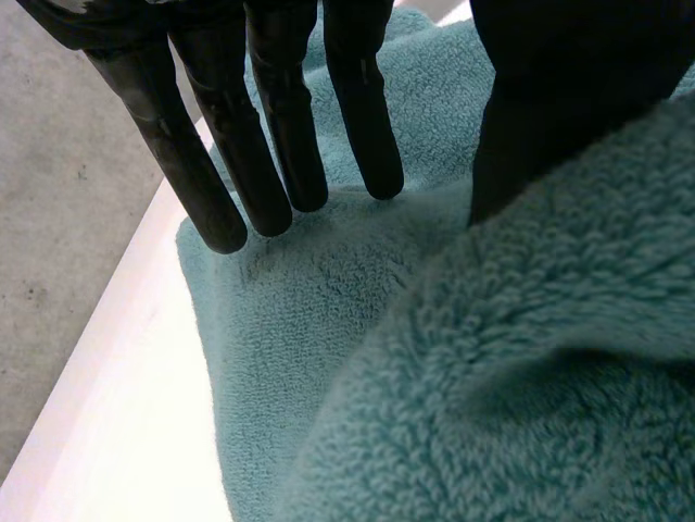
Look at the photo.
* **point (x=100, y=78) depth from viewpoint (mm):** 743
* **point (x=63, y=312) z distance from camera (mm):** 570
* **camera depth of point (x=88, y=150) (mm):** 678
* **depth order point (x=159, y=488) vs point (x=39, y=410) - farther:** point (x=39, y=410)
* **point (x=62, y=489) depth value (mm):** 390
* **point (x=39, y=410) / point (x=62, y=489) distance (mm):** 169
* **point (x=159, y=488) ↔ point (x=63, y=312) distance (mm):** 355
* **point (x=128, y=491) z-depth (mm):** 344
